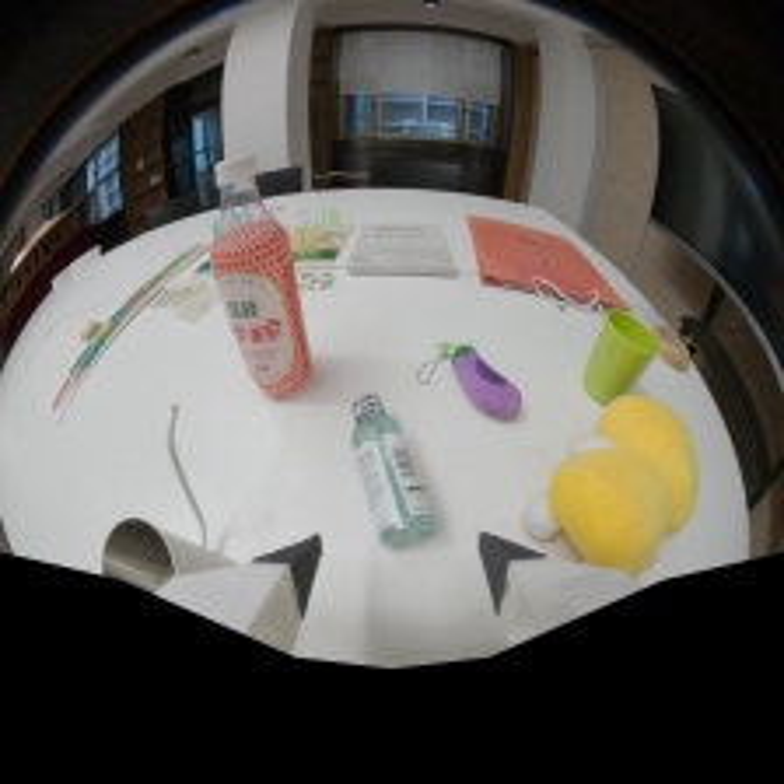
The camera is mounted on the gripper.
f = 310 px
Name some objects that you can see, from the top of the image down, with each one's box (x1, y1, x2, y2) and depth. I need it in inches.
- pink drink bottle: [210, 154, 312, 399], 6.9 in
- orange paper folder: [469, 217, 626, 312], 19.7 in
- gray book: [346, 224, 458, 276], 19.0 in
- white cord: [532, 276, 606, 315], 16.1 in
- green plastic cup: [584, 312, 658, 406], 9.0 in
- purple eggplant toy: [438, 343, 522, 420], 10.6 in
- clear green mouthwash bottle: [354, 392, 438, 550], 6.8 in

